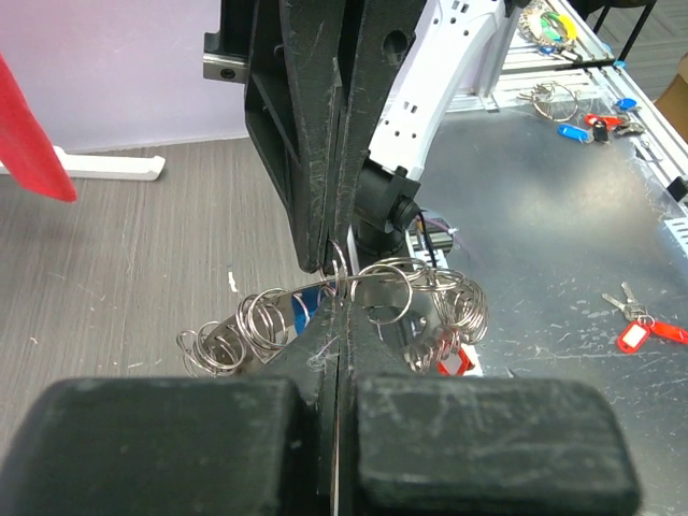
Distance from the spot at pixel (392, 110) to the spot at pixel (473, 130) (cm)? A rough figure will do. Reply in plain English.
Answer: Roughly 32 cm.
what is distance of the spot at pixel (92, 60) to the camera
Report lengths in cm. A rough figure will do. Reply in plain English.
Answer: Estimated at 62 cm.
Depth to the spot at pixel (392, 110), please. Report lengths in cm. A rough figure will do. Reply in plain English.
Answer: Maybe 45 cm.
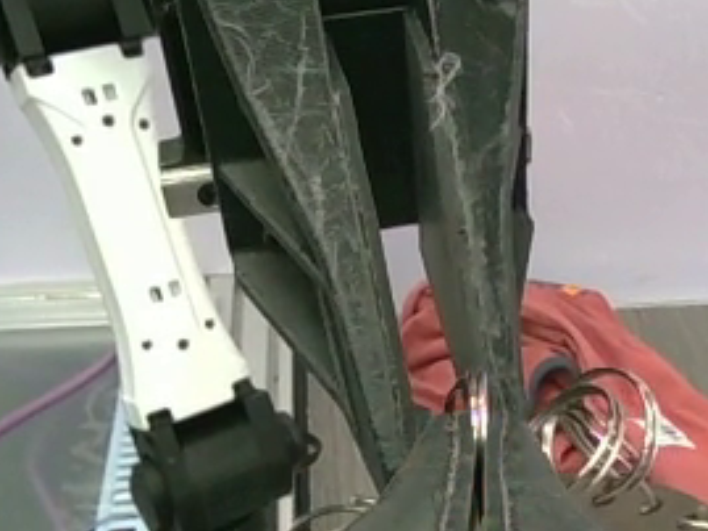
Distance from the spot at pixel (206, 132) to the spot at pixel (138, 214) (cm)? A rough figure will do. Reply in plain English.
Answer: Roughly 35 cm.
what is distance of the spot at pixel (225, 6) to the camera
Report lengths in cm. A rough figure will do. Reply in plain English.
Answer: Estimated at 17 cm.
Depth to the spot at pixel (354, 219), please. Report lengths in cm. A rough figure will do. Reply in plain English.
Answer: Maybe 17 cm.
